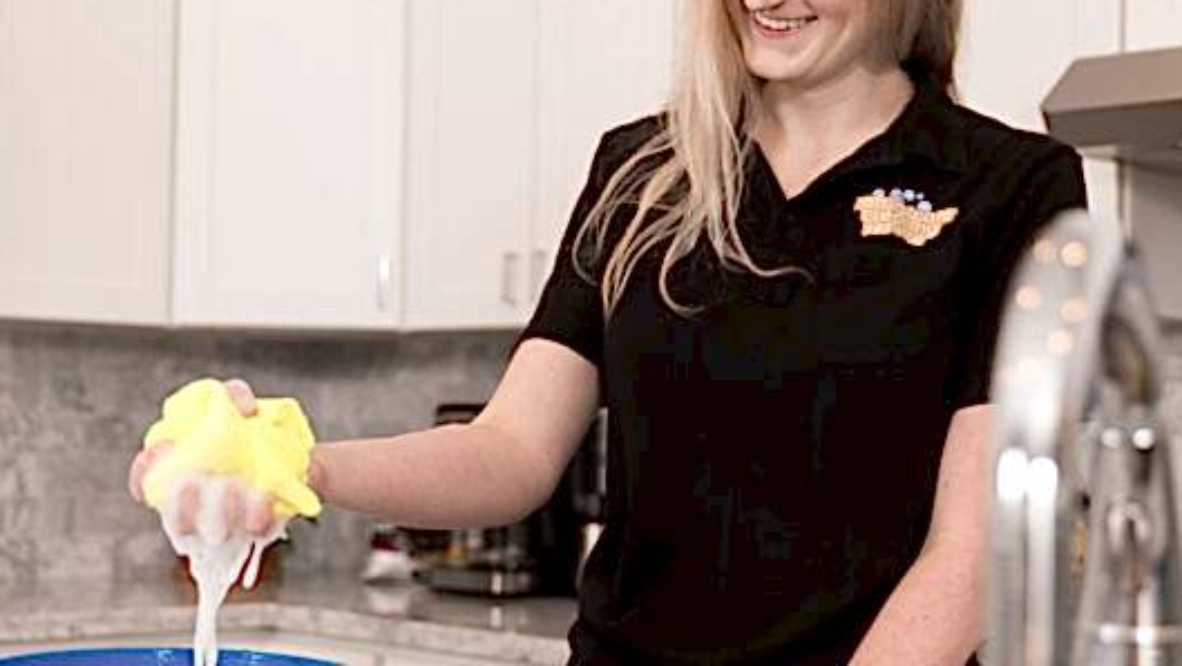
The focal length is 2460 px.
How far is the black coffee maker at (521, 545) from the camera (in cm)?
367.2
